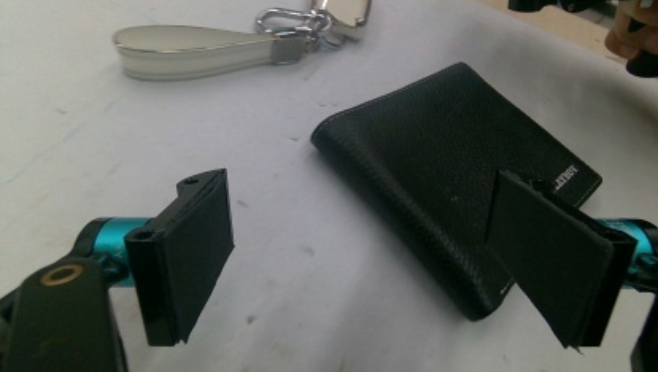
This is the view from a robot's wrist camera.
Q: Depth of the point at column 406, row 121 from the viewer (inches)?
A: It's 5.9 inches away.
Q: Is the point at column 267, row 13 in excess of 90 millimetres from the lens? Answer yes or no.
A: yes
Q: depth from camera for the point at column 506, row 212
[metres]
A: Close to 0.093 metres.
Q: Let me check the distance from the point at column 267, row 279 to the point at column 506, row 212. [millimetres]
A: They're about 77 millimetres apart.
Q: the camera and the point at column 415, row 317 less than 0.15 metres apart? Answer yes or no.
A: yes
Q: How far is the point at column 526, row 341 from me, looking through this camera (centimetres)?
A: Depth: 12.4 centimetres.
